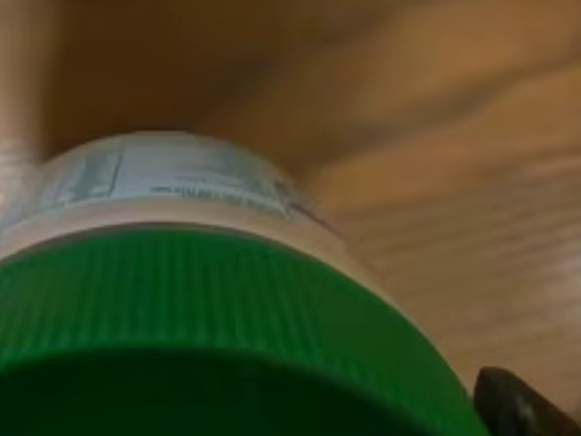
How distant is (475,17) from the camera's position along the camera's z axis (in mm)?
187

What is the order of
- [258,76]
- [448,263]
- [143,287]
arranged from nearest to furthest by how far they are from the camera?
[143,287] < [258,76] < [448,263]

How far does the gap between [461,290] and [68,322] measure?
0.15 meters

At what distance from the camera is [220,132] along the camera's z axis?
0.592 feet

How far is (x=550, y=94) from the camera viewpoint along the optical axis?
197 millimetres

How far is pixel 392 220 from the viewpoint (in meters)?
0.20

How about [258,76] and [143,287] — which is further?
[258,76]

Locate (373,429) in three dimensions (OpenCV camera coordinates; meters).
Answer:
(0.005, 0.015, 0.064)

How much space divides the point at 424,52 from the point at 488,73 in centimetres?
1.5

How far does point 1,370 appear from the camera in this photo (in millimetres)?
61

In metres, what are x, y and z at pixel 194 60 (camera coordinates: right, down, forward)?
(-0.020, -0.032, 0.174)

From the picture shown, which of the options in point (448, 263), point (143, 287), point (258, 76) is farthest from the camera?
point (448, 263)

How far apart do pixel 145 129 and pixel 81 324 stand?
116 millimetres

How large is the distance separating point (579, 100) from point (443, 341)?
6.2 cm

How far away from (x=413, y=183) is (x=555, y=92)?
0.04 meters

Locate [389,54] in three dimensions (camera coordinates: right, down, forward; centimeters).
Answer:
(2.0, -3.4, 18.5)

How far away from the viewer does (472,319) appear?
211 mm

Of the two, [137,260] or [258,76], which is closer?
[137,260]

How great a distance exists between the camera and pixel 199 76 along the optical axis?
0.18 meters

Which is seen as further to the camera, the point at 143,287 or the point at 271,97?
the point at 271,97

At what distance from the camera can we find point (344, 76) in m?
0.18

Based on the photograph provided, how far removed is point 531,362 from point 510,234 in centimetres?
3.4

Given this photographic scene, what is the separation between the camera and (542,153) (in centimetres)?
20.1
